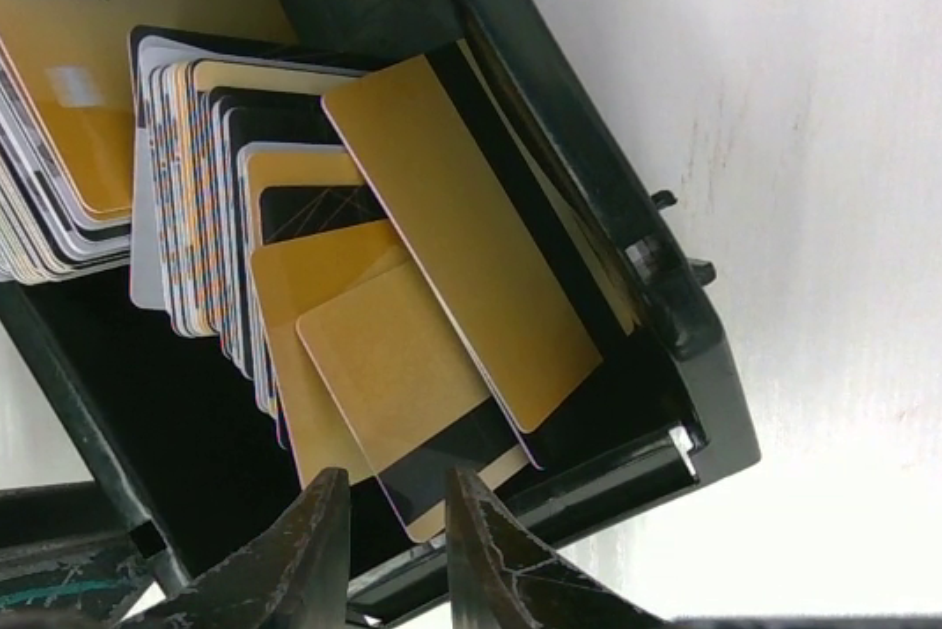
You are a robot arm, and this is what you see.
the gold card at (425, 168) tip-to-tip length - 8 centimetres.
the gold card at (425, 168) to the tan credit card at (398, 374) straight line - 4 centimetres.
